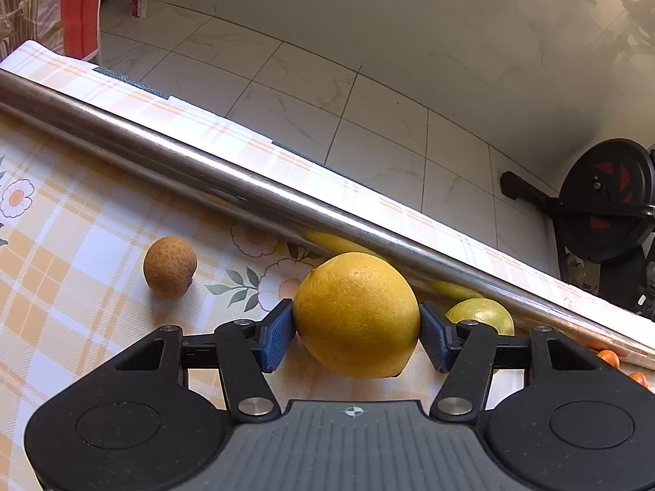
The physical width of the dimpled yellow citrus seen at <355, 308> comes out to 5.2 cm.
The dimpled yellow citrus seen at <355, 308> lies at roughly 12.2 cm from the camera.
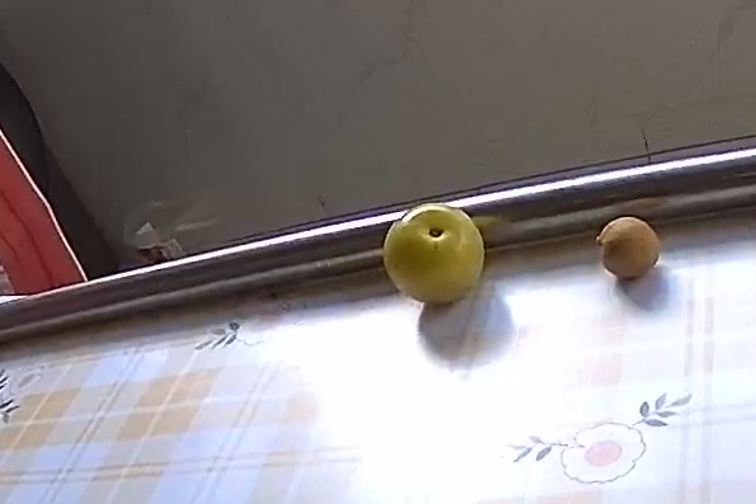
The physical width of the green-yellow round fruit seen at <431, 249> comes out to 4.7 cm.
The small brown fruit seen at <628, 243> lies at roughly 40.9 cm from the camera.
